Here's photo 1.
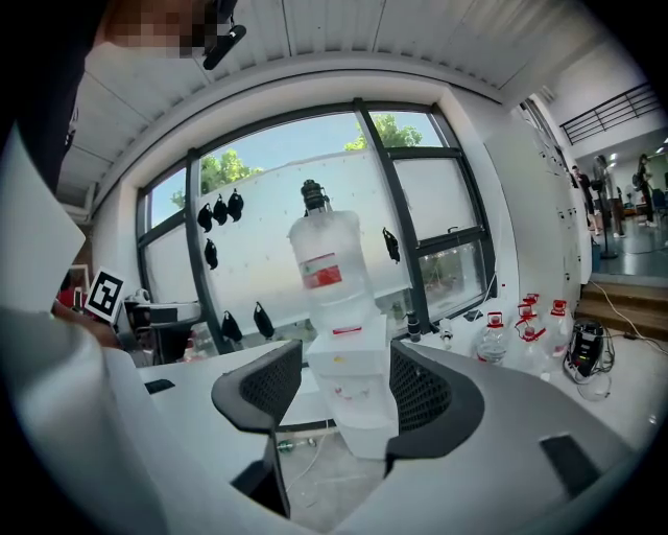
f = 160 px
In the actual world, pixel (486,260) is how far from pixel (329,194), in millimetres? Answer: 1615 mm
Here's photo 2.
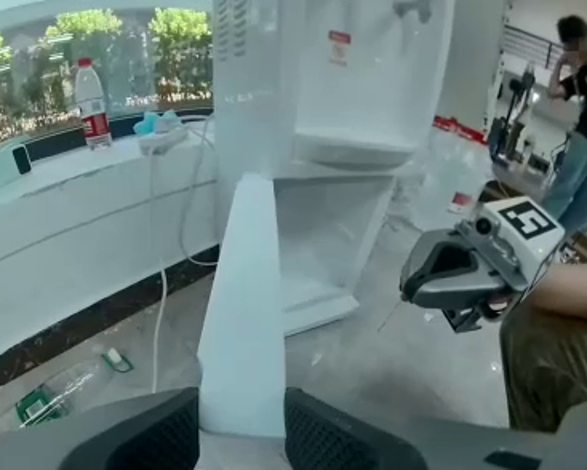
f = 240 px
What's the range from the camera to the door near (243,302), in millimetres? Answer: 121 mm
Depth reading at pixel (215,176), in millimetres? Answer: 570 mm
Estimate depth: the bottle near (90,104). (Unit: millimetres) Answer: 416 mm
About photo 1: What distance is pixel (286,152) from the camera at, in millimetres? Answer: 1121 mm
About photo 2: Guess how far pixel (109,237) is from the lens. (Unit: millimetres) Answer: 406 mm
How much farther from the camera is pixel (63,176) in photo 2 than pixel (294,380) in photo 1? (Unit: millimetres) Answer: 226 mm
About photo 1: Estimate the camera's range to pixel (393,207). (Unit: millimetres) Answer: 1154 mm
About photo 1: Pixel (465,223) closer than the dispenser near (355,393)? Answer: no
